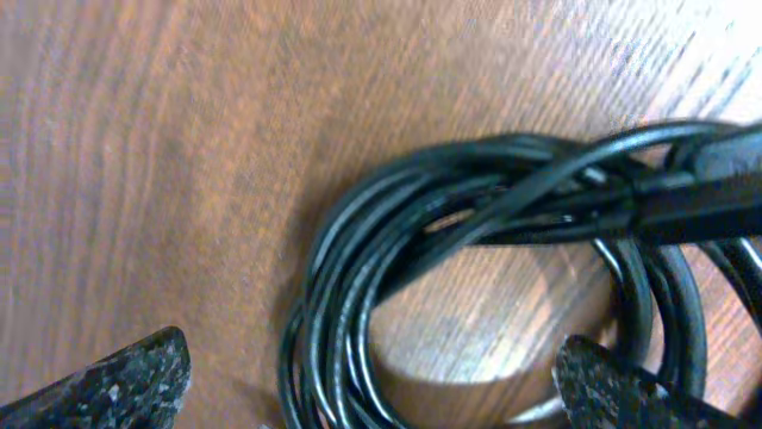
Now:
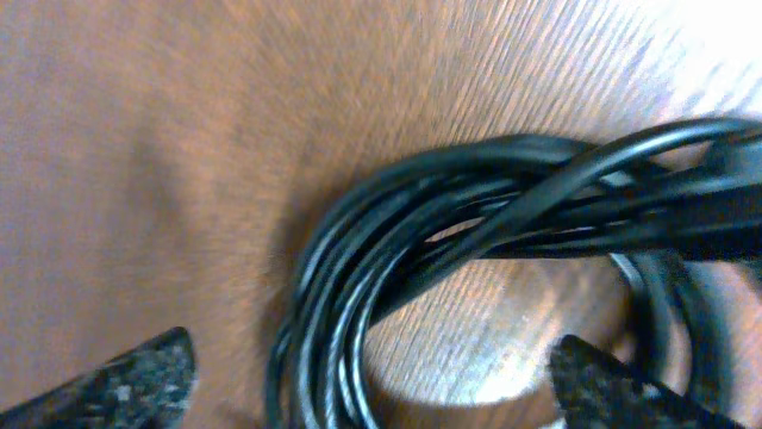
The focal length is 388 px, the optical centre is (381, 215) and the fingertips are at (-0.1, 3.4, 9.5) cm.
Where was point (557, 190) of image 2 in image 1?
[539, 185]
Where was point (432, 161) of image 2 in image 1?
[433, 157]
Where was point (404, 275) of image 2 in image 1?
[404, 261]
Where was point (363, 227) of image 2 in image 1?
[369, 216]
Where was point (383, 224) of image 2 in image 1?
[387, 214]
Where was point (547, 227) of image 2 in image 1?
[531, 218]
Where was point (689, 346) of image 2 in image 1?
[663, 331]
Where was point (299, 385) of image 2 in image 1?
[309, 360]
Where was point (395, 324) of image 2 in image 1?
[398, 306]
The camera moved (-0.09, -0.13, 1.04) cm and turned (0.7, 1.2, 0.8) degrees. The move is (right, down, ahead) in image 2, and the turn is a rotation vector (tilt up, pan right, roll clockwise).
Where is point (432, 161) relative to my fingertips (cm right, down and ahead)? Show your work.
Match in image 1: (433, 157)
Lens distortion: small
With the camera's turn undone = (433, 157) rotated by (-0.7, -1.2, -0.8) degrees = (424, 161)
Disparity in x = 424 − 432 = -8 px, too small to triangulate
Depth ≈ 9.3 cm
Right of the camera = (x − centre x) × depth / focal length = (432 − 381) × 9.3 / 388 = 1.2 cm
Down from the camera = (y − centre y) × depth / focal length = (161 − 215) × 9.3 / 388 = -1.3 cm
From the fingertips = (right, down, depth) − fingertips = (1.2, -1.3, 9.3) − (-0.1, 3.4, 9.5) = (1.3, -4.7, -0.2) cm
Between the fingers? no
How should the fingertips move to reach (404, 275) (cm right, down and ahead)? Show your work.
Match in image 1: (404, 261)
Lens distortion: small
With the camera's turn undone = (404, 261) rotated by (-0.7, -1.2, -0.8) degrees = (397, 265)
Disparity in y = 265 − 275 = -10 px
Pixels from centre = 265 − 215 = 50 px
Depth = (focal length × move down − pixels from centre × move ahead) / disparity = (388 × (-0.13) − 50 × 1.04) / (-10) = (-50.44 − 52) / (-10) = -102.44 / (-10) = 10.2 cm
Right of the camera = (x − centre x) × depth / focal length = (404 − 381) × 10.2 / 388 = 0.6 cm
Down from the camera = (y − centre y) × depth / focal length = (275 − 215) × 10.2 / 388 = 1.6 cm
From the fingertips = (right, down, depth) − fingertips = (0.6, 1.6, 10.2) − (-0.1, 3.4, 9.5) = (0.7, -1.8, 0.7) cm
Between the fingers? maybe
